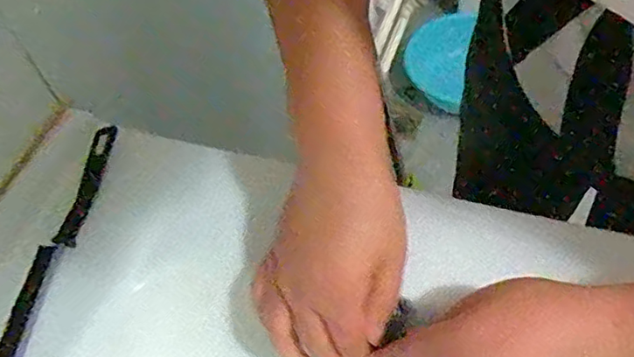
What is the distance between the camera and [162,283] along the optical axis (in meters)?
0.413

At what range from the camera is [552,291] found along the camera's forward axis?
0.953ft

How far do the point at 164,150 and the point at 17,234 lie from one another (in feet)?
0.405

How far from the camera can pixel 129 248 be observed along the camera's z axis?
42.2 cm

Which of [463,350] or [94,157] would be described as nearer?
[463,350]

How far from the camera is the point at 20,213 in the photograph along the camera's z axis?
17.17 inches

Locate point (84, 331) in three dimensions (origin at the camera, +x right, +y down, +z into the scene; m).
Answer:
(-0.158, 0.106, 0.389)

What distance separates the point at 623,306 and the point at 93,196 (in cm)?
37.3

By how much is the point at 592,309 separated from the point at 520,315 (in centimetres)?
3.6

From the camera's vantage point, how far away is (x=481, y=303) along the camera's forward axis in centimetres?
30.4

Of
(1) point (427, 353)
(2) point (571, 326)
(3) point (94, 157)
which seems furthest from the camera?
(3) point (94, 157)

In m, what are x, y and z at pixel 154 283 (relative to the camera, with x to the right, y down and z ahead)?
(-0.117, 0.078, 0.412)

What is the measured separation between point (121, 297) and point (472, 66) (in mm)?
305

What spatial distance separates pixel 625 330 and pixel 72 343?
341 millimetres

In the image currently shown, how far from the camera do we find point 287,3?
14.11 inches

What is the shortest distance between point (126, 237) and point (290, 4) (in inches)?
8.14

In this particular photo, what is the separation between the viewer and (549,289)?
0.957 feet

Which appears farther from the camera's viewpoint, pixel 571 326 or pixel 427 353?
pixel 427 353

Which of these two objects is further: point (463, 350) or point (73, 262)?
point (73, 262)

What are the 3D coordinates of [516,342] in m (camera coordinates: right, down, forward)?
(0.106, 0.087, 0.284)

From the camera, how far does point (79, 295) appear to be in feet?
1.311

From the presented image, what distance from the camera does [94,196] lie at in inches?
17.54

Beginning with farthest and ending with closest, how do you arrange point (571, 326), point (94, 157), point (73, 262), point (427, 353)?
point (94, 157) > point (73, 262) > point (427, 353) > point (571, 326)
